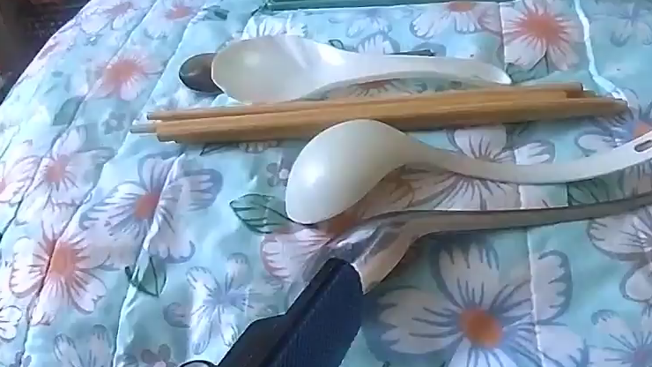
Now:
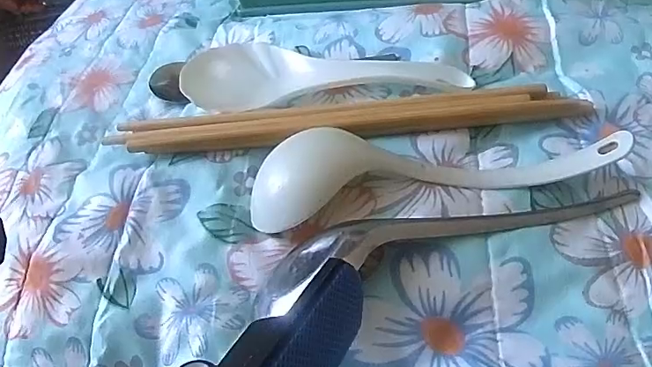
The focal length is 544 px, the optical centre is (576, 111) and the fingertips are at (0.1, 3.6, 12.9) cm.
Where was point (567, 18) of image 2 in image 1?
[600, 19]
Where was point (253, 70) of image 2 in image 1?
[285, 62]
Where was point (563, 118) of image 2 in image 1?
[597, 116]
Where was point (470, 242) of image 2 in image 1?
[509, 235]
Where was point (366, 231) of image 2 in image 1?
[404, 223]
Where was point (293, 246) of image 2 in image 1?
[329, 237]
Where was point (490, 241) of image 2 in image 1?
[529, 234]
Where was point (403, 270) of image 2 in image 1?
[442, 261]
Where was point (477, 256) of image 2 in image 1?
[516, 249]
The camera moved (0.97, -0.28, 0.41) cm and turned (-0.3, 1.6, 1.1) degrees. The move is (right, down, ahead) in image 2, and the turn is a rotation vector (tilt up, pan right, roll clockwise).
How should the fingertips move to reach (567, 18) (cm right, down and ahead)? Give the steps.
Same point in image 1: (600, 19)
Lens distortion: small
Corrected for the turn = (600, 19) rotated by (0.3, -1.6, -1.1) degrees = (583, 16)
Parallax in x = 583 - 567 = 16 px
Pixels from centre = 583 - 576 = 7 px
Depth = (focal length * move right - pixels from centre * move ahead) / parallax = (544 * 0.97 - 7 * 0.41) / 16 = (527.68 - 2.87) / 16 = 524.81 / 16 = 32.8 cm
Right of the camera = (x - centre x) * depth / focal length = (567 - 576) * 32.8 / 544 = -0.5 cm
Down from the camera = (y - centre y) * depth / focal length = (18 - 111) * 32.8 / 544 = -5.6 cm
Offset = (right, down, depth) - fingertips = (-0.5, -5.6, 32.8) - (0.1, 3.6, 12.9) = (-0.6, -9.2, 19.9) cm
Between the fingers? no
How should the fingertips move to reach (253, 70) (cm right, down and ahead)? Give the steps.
Same point in image 1: (285, 62)
Lens distortion: too large to triangulate
Depth ~ 27.1 cm
Right of the camera ~ -18.5 cm
Down from the camera ~ -2.4 cm
Offset = (right, down, depth) - fingertips = (-18.5, -2.4, 27.1) - (0.1, 3.6, 12.9) = (-18.6, -6.0, 14.2) cm
Between the fingers? no
